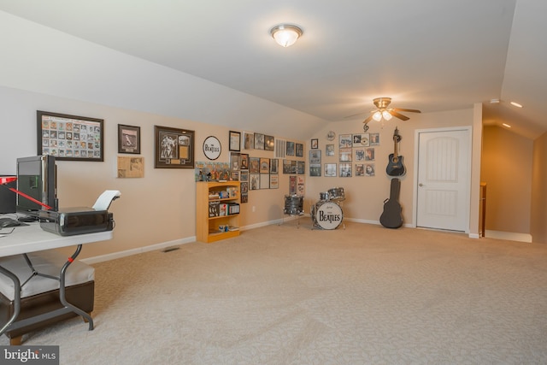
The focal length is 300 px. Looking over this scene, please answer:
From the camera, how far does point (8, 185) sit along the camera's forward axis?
2629mm

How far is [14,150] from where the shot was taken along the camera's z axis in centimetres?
318

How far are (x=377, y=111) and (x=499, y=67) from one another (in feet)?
5.83

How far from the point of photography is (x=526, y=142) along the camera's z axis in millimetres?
6996

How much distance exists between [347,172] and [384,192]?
3.32 feet

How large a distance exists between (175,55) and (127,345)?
295 cm

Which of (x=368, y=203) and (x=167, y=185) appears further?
(x=368, y=203)

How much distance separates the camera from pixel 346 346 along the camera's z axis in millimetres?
2109

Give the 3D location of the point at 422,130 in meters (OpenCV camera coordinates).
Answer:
(3.20, -1.12, 6.38)

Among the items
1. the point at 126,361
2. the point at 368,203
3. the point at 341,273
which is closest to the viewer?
the point at 126,361

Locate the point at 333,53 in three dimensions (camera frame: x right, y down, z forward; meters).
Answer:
(0.67, -1.44, 3.31)

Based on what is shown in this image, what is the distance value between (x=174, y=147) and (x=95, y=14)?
2436 millimetres

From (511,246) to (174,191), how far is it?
5.61 m

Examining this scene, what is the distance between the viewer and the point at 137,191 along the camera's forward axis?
14.3ft

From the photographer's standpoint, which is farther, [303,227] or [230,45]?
[303,227]

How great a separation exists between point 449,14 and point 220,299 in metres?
3.22

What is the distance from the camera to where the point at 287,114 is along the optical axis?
6379 mm

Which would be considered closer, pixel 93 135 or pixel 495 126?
pixel 93 135

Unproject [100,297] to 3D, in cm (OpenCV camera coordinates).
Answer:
(-167, 111, 287)

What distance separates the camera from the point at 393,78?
4.11 meters

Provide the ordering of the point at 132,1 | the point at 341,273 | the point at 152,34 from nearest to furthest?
the point at 132,1, the point at 152,34, the point at 341,273

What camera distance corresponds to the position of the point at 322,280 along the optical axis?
11.0 feet

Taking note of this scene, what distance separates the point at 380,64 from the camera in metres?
3.62
